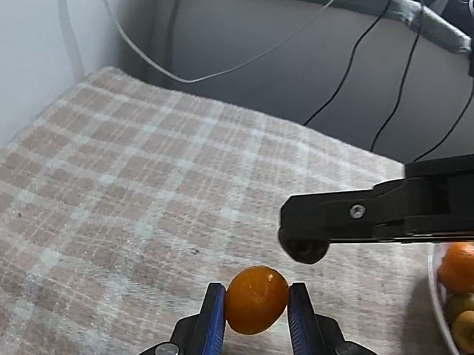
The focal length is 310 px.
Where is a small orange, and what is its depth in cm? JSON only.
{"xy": [256, 299], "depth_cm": 12.1}
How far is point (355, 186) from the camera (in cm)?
29.6
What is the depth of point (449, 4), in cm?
36.5
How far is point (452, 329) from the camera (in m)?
0.17
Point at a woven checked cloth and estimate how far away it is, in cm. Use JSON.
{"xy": [94, 233], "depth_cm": 17.9}
